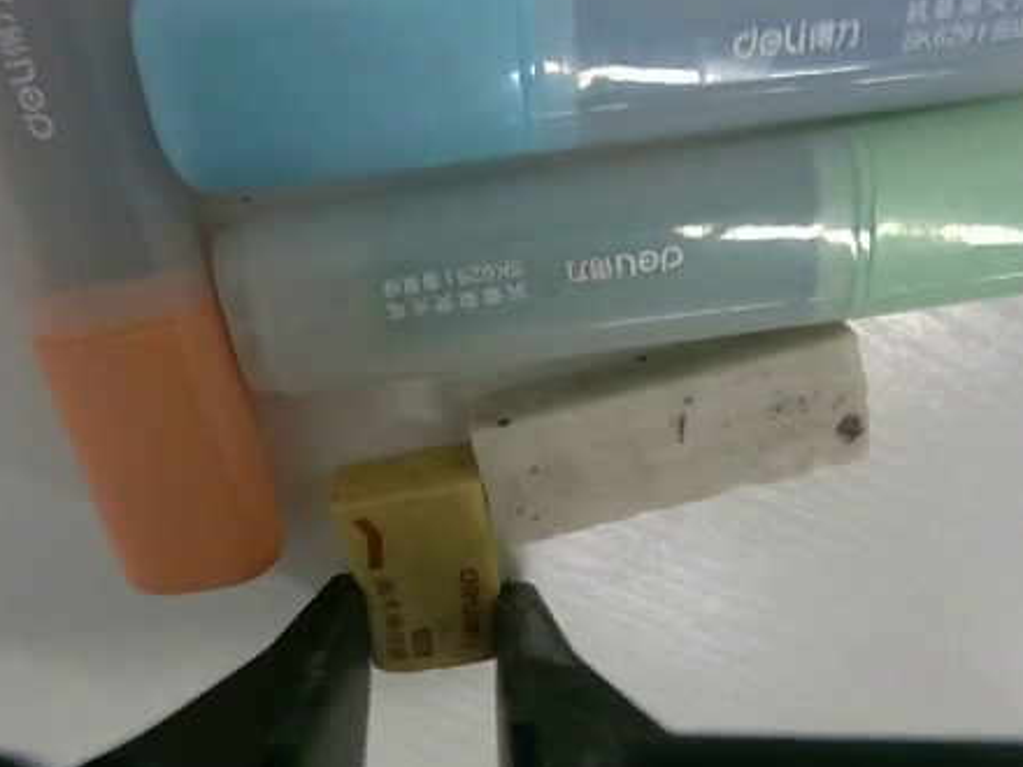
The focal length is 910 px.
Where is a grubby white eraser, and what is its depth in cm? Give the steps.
Location: (675, 426)
Endpoints: (482, 473), (863, 379)
Apparent size = √((863 - 482)² + (473 - 379)²) = 392 px
Physical size ≈ 5.3 cm
Depth = focal length · physical size / apparent size = 910 · 5.3 / 392 = 12.3 cm
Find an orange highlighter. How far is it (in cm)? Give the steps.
Location: (126, 319)
Endpoints: (23, 270), (191, 221)
Apparent size = √((191 - 23)² + (270 - 221)²) = 175 px
Physical size ≈ 2.1 cm
Depth = focal length · physical size / apparent size = 910 · 2.1 / 175 = 10.9 cm
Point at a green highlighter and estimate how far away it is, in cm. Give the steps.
Location: (975, 203)
Endpoints: (704, 144), (730, 333)
Apparent size = √((730 - 704)² + (333 - 144)²) = 191 px
Physical size ≈ 2.3 cm
Depth = focal length · physical size / apparent size = 910 · 2.3 / 191 = 11.0 cm
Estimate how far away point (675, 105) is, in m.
0.100
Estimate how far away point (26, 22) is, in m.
0.095
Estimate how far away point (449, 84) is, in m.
0.096
